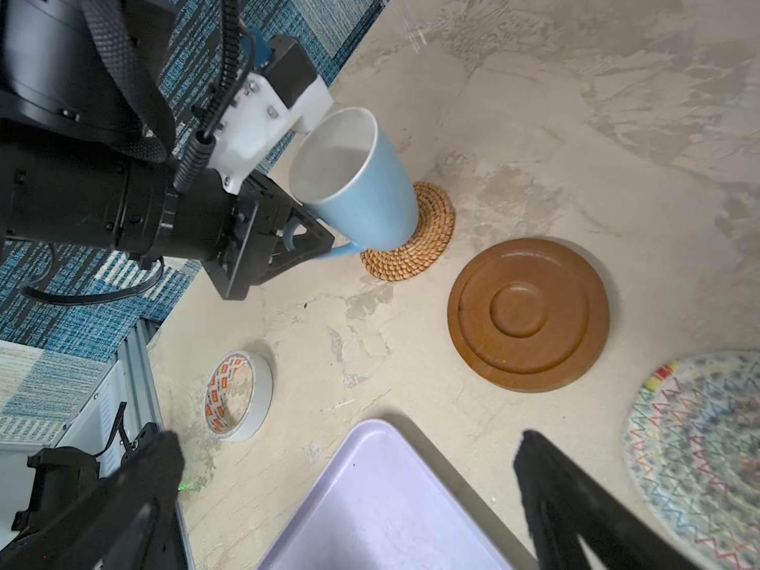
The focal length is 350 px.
Q: Distance from the jaw tips to the brown wooden coaster near [527, 308] along the approach axis in cm? Return JSON.
A: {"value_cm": 15.8}
Q: To get my fingers lined up with the brown wooden coaster near [527, 308], which way and how far do I move sideways in cm? Return JSON. Count left as positive.
A: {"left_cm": -13.4}
